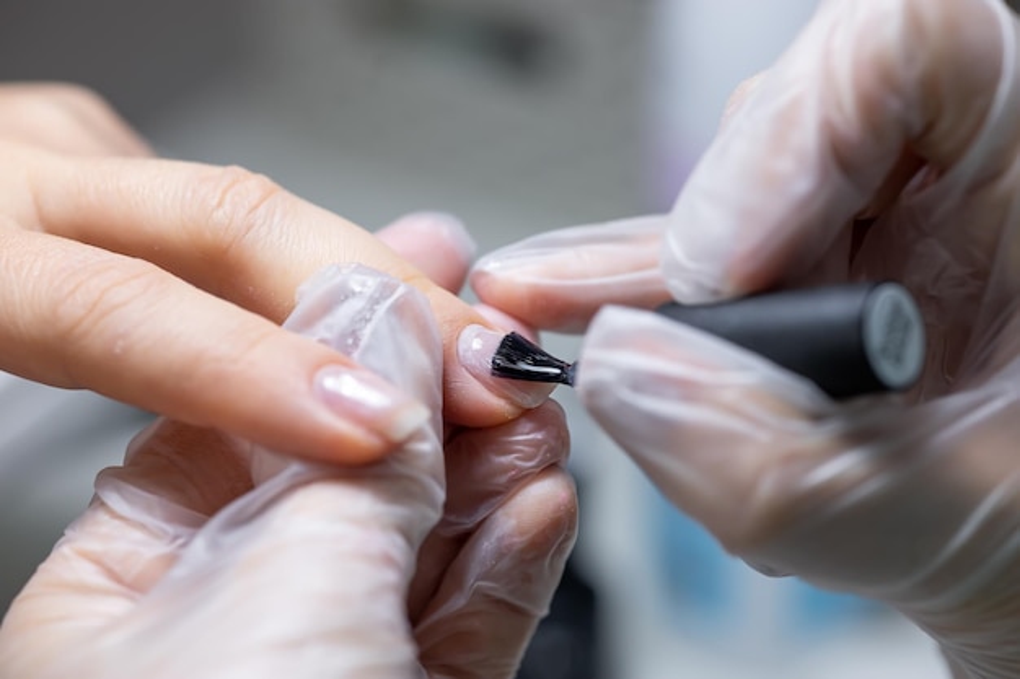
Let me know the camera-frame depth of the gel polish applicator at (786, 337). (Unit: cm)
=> About 20.3 cm
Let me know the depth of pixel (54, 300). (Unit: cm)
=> About 24.1 cm
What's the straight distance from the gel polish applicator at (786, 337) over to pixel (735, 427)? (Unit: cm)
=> About 1.4 cm
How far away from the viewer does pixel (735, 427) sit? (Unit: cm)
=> About 20.7 cm
